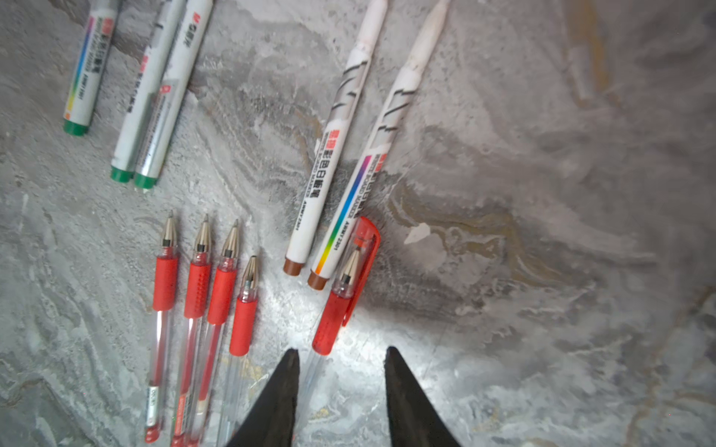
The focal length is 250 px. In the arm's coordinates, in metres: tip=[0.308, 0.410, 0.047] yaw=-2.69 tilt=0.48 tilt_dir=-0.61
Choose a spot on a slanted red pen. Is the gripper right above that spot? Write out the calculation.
Slanted red pen: at (361, 249)
Where the gripper would land: (359, 326)
Error right in the image ~ 0.002 m
Error up in the image ~ 0.038 m
Image right, in the arm's axes = (cos(yaw), sin(yaw)) = (cos(-2.69), sin(-2.69)) = (-0.900, -0.436)
Image up, in the arm's axes = (-sin(yaw), cos(yaw)) = (0.436, -0.900)
Move = error right * image right + error up * image up = 0.002 * (-0.900, -0.436) + 0.038 * (0.436, -0.900) = (0.015, -0.035) m
New position = tip + move = (0.308, 0.410) + (0.015, -0.035) = (0.323, 0.375) m
Distance to move = sqrt(0.015**2 + (-0.035)**2) = 0.038 m
Lined up (within 0.02 m)? 0.038 >= 0.02, so no
